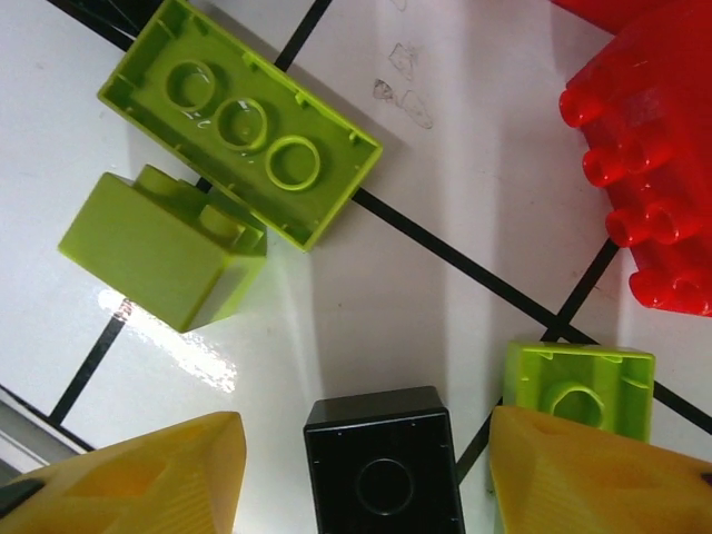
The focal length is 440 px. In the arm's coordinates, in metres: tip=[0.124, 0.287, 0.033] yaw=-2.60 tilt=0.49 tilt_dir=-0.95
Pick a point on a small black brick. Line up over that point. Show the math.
Small black brick: at (384, 467)
Where the gripper would land: (366, 426)
Gap right in the image ≈ 0.004 m
Gap up in the image ≈ -0.009 m
Image right, in the arm's axes = (cos(yaw), sin(yaw)) = (cos(-2.60), sin(-2.60)) = (-0.857, -0.516)
Image up, in the arm's axes = (-sin(yaw), cos(yaw)) = (0.516, -0.857)
Move = gap right × image right + gap up × image up = 0.004 × (-0.857, -0.516) + (-0.009) × (0.516, -0.857) = (-0.008, 0.006) m
Goal = tip + move = (0.124, 0.287) + (-0.008, 0.006) = (0.116, 0.293) m
Length of the move = √((-0.008)² + 0.006²) = 0.010 m
Already lined up (within 0.02 m)? 0.010 < 0.02, so yes
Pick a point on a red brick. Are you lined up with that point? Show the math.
Red brick: at (651, 200)
Where the gripper would land: (366, 426)
Gap right in the image ≈ 0.064 m
Gap up in the image ≈ 0.049 m
Image right, in the arm's axes = (cos(yaw), sin(yaw)) = (cos(-2.60), sin(-2.60)) = (-0.857, -0.516)
Image up, in the arm's axes = (-sin(yaw), cos(yaw)) = (0.516, -0.857)
Move = gap right × image right + gap up × image up = 0.064 × (-0.857, -0.516) + 0.049 × (0.516, -0.857) = (-0.030, -0.075) m
Goal = tip + move = (0.124, 0.287) + (-0.030, -0.075) = (0.094, 0.212) m
Length of the move = √((-0.030)² + (-0.075)²) = 0.081 m
Lined up (within 0.02 m)? 0.081 ≥ 0.02, so no
